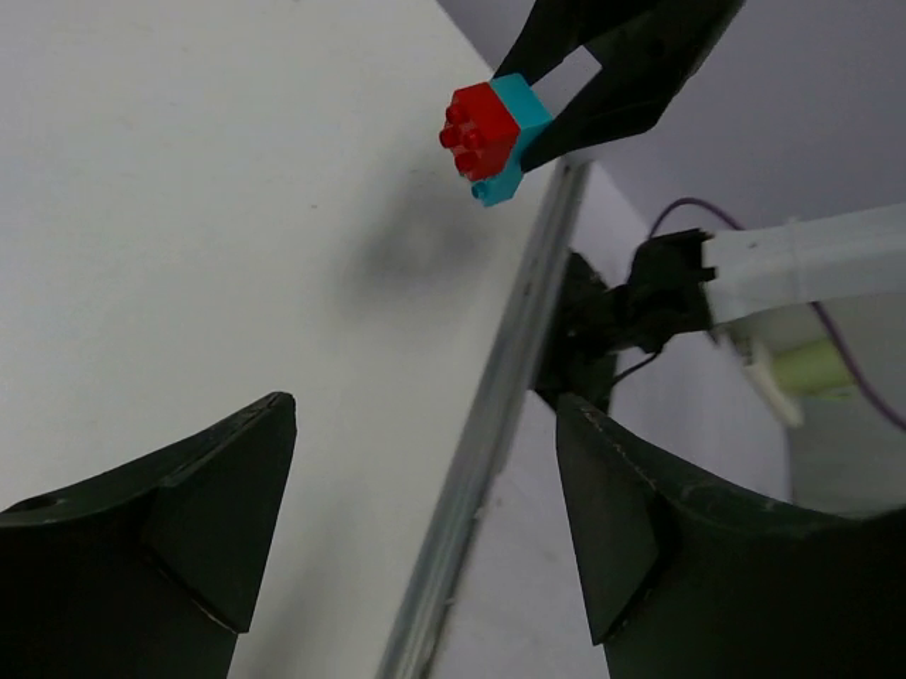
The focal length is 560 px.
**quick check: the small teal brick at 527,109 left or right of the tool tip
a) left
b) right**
b) right

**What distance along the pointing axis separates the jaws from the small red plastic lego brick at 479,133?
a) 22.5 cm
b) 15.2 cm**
b) 15.2 cm

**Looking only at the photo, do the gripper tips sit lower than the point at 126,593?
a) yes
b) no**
b) no

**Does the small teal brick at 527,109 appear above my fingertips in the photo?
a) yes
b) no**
a) yes

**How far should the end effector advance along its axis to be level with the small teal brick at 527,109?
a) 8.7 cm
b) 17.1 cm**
b) 17.1 cm

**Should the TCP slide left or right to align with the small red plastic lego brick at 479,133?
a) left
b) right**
b) right

